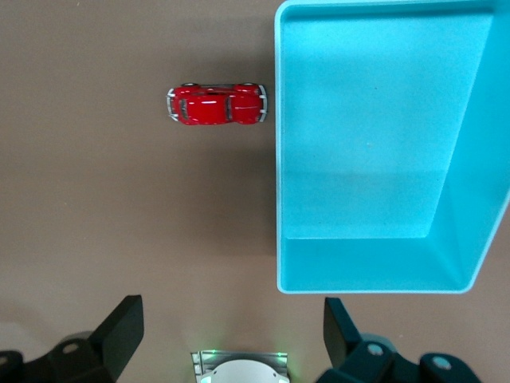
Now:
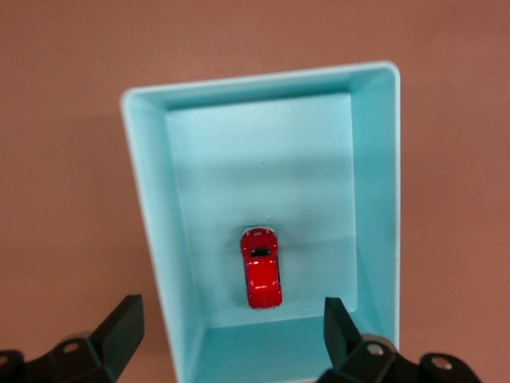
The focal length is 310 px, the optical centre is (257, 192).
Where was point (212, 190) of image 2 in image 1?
[318, 111]
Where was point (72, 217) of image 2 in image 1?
[174, 127]
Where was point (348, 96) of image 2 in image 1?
[490, 19]
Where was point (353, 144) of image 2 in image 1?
[476, 75]
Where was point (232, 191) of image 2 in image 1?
[337, 114]
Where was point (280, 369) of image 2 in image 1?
[363, 279]
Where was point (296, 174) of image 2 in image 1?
[406, 103]
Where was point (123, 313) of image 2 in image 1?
on the gripper
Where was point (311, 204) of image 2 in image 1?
[413, 135]
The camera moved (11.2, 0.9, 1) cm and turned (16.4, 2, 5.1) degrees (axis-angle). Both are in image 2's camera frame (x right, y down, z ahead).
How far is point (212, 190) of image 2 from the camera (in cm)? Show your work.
Match in image 1: (318, 111)
Lens distortion: small
Without the rotation = (318, 111) rotated by (-16.4, -2, -5.1) degrees = (302, 197)
Parallax in x = 302 - 212 = 90 px
Pixels from centre = 302 - 257 = 45 px
Depth = (focal length · move right - pixels from centre · move ahead) / parallax = (310 · 11.2 - 45 · 1) / 90 = (3472 - 45) / 90 = 3427 / 90 = 38.1 cm
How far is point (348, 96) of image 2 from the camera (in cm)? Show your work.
Match in image 1: (490, 19)
Lens distortion: small
Without the rotation = (490, 19) rotated by (-16.4, -2, -5.1) degrees = (439, 108)
Parallax in x = 439 - 348 = 91 px
Pixels from centre = 439 - 257 = 182 px
Depth = (focal length · move right - pixels from centre · move ahead) / parallax = (310 · 11.2 - 182 · 1) / 91 = (3472 - 182) / 91 = 3290 / 91 = 36.2 cm
